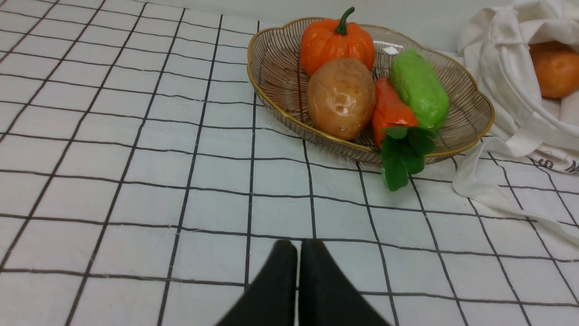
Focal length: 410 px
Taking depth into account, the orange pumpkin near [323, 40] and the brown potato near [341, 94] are 10.4 cm apart.
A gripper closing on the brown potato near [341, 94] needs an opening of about 5.9 cm.
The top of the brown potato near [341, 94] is 5.7 cm above the tabletop.
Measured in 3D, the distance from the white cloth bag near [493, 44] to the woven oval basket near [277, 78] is 22.9 cm.
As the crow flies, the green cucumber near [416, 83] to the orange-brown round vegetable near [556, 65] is 20.9 cm.
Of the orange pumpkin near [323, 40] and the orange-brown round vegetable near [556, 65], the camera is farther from the orange-brown round vegetable.
